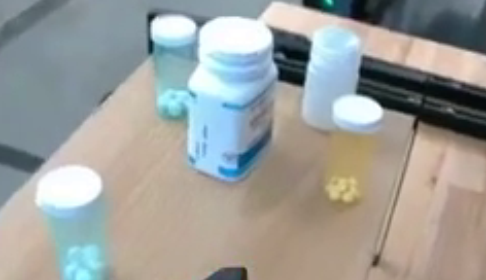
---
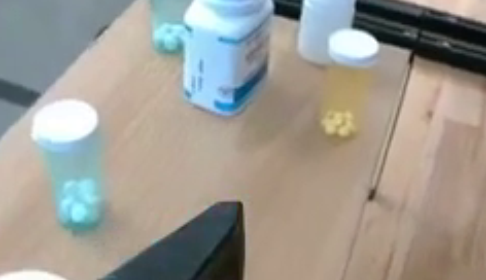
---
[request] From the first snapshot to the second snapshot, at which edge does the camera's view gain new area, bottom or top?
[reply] Bottom
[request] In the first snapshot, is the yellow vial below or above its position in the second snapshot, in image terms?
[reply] Below
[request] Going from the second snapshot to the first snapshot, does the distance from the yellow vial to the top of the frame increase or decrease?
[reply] Increase
